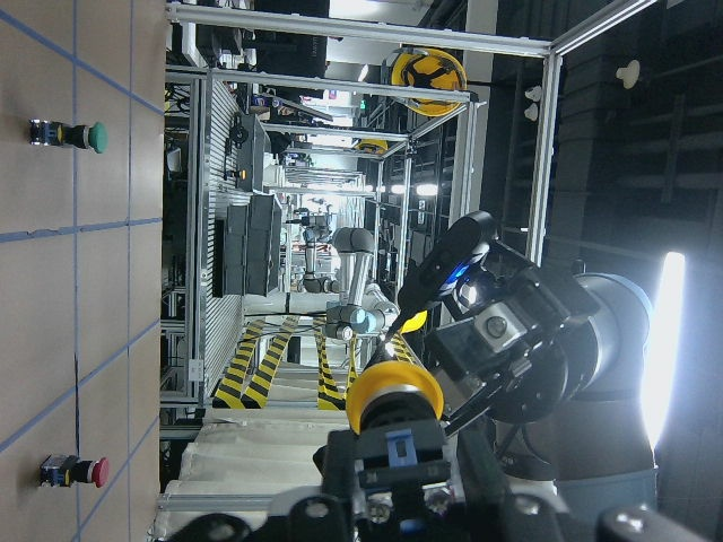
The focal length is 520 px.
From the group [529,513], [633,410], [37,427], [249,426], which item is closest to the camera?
[529,513]

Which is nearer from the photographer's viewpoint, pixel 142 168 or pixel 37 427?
pixel 37 427

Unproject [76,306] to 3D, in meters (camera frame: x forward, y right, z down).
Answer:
(0.787, -0.433, 0.050)

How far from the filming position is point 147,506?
48.72 inches

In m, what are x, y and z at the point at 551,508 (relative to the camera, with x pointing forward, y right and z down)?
(0.107, 0.038, 0.048)

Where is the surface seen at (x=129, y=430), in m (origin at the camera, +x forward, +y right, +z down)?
(1.072, -0.482, 0.323)

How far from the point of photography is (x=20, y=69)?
1.970 ft

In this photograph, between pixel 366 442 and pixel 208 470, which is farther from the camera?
pixel 208 470

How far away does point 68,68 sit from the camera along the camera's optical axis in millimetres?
718

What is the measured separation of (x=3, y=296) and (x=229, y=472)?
2.40 m

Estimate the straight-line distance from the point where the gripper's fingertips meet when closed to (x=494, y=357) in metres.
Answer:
0.14

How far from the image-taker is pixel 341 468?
0.424ft

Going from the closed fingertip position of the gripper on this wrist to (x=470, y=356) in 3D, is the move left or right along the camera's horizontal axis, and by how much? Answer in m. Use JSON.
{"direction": "right", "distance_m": 0.041}

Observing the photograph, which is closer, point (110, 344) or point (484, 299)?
point (484, 299)

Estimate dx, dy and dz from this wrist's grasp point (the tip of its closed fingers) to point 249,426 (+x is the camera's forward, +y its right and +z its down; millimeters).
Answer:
(3027, -716, 875)

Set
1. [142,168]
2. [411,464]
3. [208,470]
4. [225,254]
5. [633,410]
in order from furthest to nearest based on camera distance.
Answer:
[208,470] → [225,254] → [142,168] → [633,410] → [411,464]

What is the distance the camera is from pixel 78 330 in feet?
2.62

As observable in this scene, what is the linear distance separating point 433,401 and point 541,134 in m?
1.27

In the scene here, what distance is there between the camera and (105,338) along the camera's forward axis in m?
0.92

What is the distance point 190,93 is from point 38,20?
3.900 feet

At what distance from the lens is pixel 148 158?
43.68 inches

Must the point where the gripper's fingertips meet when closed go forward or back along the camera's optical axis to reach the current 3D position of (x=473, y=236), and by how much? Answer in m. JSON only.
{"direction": "forward", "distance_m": 0.169}

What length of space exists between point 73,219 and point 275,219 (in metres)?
1.33

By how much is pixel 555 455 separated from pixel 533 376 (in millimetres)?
150

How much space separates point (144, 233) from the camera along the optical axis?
1099mm

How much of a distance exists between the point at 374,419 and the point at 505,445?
326 mm

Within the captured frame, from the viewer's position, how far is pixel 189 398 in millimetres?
1915
